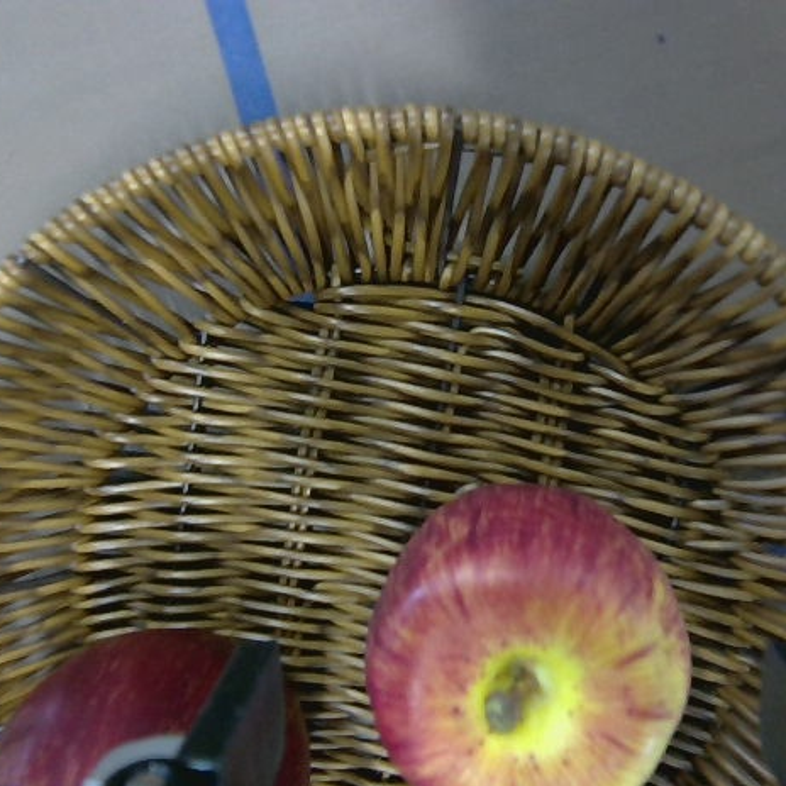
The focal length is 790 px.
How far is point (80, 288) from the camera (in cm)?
19.3
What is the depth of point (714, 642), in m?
0.227
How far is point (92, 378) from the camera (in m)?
0.210
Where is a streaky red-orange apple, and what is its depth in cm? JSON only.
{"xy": [531, 653], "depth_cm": 15.8}
